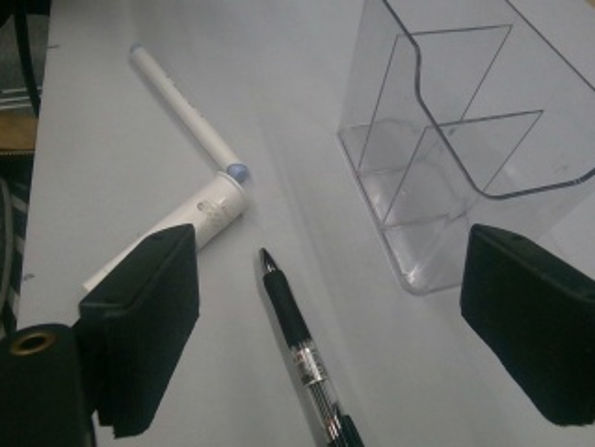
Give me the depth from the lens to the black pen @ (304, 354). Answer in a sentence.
The depth of the black pen @ (304, 354) is 18.5cm.
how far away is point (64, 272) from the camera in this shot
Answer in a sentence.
The distance between the camera and point (64, 272) comes out to 20.6cm.
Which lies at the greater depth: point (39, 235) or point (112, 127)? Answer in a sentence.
When point (39, 235) and point (112, 127) are compared by camera distance, the farther is point (112, 127).
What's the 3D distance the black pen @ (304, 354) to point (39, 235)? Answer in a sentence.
Measured in 3D, the distance from the black pen @ (304, 354) to point (39, 235) is 15.7cm.
